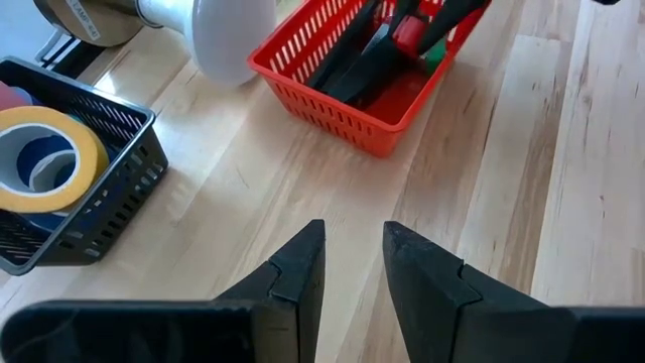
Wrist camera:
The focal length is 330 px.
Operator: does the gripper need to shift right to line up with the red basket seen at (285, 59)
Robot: no
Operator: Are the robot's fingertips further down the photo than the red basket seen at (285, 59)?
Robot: Yes.
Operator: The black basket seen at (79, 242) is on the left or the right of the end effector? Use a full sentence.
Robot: Relative to my fingers, the black basket seen at (79, 242) is on my left.
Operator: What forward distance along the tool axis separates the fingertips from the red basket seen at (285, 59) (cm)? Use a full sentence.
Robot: Moving straight along its axis, the tool tip reaches the level of the red basket seen at (285, 59) after 16.9 cm.
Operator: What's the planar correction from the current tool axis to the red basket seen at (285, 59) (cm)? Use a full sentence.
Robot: The alignment correction needed for the red basket seen at (285, 59) in gripper coordinates is 4.1 cm left and 6.0 cm up.
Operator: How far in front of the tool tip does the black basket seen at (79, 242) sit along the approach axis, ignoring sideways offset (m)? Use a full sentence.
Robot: The remaining forward travel before the fingers are even with the black basket seen at (79, 242) is 0.074 m.
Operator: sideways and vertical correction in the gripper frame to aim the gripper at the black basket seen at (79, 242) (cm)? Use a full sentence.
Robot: To center the black basket seen at (79, 242) on the tool axis, the gripper moves 15.9 cm left and 4.4 cm down.
